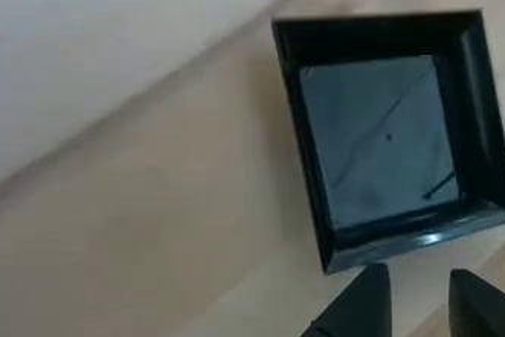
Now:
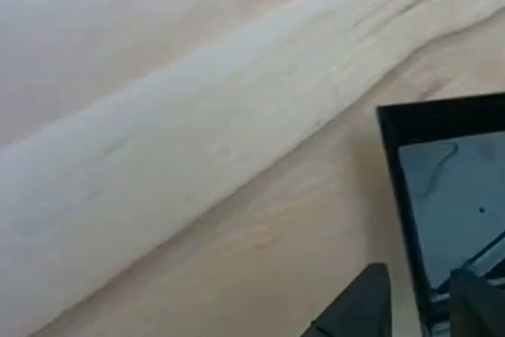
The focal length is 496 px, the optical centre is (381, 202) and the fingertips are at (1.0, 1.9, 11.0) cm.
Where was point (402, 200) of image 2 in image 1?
[300, 124]
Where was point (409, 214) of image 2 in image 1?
[309, 138]
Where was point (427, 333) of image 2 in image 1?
[327, 259]
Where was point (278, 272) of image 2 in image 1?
[166, 194]
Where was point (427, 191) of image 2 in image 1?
[330, 115]
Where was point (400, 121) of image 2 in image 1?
[299, 39]
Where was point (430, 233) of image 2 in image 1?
[331, 158]
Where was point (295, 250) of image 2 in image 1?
[184, 171]
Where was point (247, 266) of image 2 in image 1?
[133, 187]
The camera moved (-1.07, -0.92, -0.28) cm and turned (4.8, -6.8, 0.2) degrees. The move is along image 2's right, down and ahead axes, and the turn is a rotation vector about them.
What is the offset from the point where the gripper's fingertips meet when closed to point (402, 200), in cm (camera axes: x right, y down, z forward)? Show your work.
Match in image 1: (300, 124)
Lens distortion: small
With the camera's turn undone = (300, 124) rotated by (-4.8, 6.8, -0.2) degrees = (360, 167)
Shift in x = 360 - 402 = -42 px
Pixels from centre = 360 - 381 = -21 px
Depth = (focal length × move right - pixels from centre × move ahead) / shift = (496 × (-1.07) - (-21) × (-0.28)) / (-42) = (-530.72 - 5.88) / (-42) = -536.6 / (-42) = 12.8 cm
Right of the camera = (x - centre x) × depth / focal length = (402 - 381) × 12.8 / 496 = 0.5 cm
Down from the camera = (y - centre y) × depth / focal length = (200 - 202) × 12.8 / 496 = -0.1 cm
From the fingertips = (right, down, depth) - fingertips = (0.5, -0.1, 12.8) - (1.0, 1.9, 11.0) = (-0.5, -2.0, 1.8) cm
Between the fingers? no
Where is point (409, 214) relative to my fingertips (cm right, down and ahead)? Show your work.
Match in image 1: (309, 138)
Lens distortion: small
With the camera's turn undone = (309, 138) rotated by (-4.8, 6.8, -0.2) degrees = (369, 181)
Shift in x = 369 - 409 = -40 px
Pixels from centre = 369 - 381 = -12 px
Depth = (focal length × move right - pixels from centre × move ahead) / shift = (496 × (-1.07) - (-12) × (-0.28)) / (-40) = (-530.72 - 3.36) / (-40) = -534.08 / (-40) = 13.4 cm
Right of the camera = (x - centre x) × depth / focal length = (409 - 381) × 13.4 / 496 = 0.8 cm
Down from the camera = (y - centre y) × depth / focal length = (214 - 202) × 13.4 / 496 = 0.3 cm
From the fingertips = (right, down, depth) - fingertips = (0.8, 0.3, 13.4) - (1.0, 1.9, 11.0) = (-0.2, -1.6, 2.4) cm
Between the fingers? no
